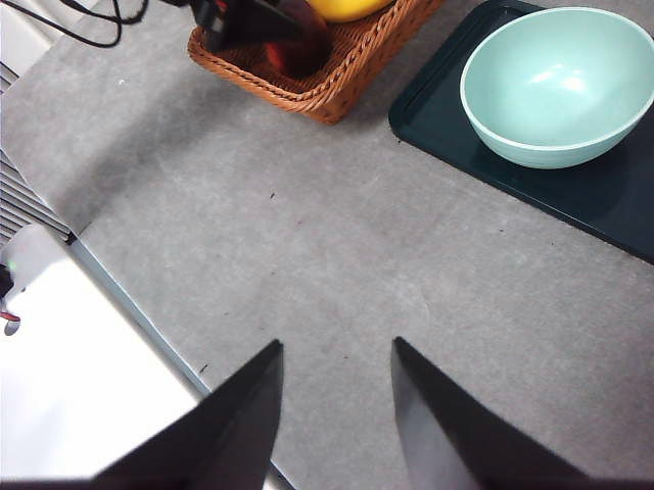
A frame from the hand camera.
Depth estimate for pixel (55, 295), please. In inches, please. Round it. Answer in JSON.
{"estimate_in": 18}
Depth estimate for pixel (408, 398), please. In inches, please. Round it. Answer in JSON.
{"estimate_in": 4}
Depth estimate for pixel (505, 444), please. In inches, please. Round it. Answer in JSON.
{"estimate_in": 3}
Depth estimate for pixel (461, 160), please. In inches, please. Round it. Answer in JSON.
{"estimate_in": 14}
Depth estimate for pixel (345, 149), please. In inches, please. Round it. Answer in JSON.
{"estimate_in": 16}
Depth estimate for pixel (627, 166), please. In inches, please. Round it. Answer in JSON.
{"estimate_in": 13}
